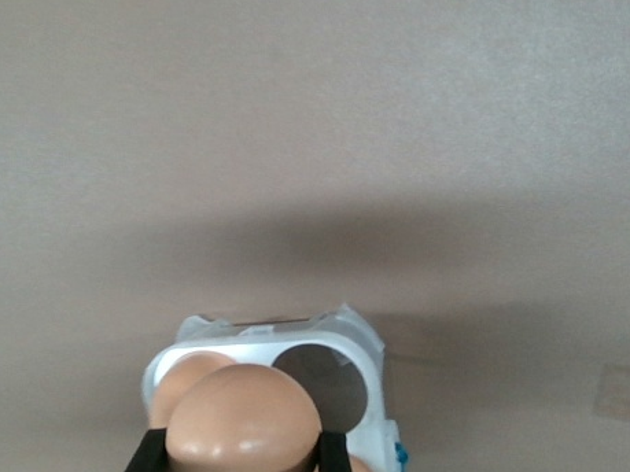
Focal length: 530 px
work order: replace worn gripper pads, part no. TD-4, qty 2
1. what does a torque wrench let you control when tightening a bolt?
how much torque you apply
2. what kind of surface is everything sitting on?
a plain beige-grey surface
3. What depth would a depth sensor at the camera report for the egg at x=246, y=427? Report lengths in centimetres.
~13.5 centimeters.
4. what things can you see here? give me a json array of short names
["eggs", "white egg holder", "black gripper fingers", "plain beige-grey surface"]
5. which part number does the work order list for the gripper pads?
the part number listed is TD-4.
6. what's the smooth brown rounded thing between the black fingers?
it's a brown egg.
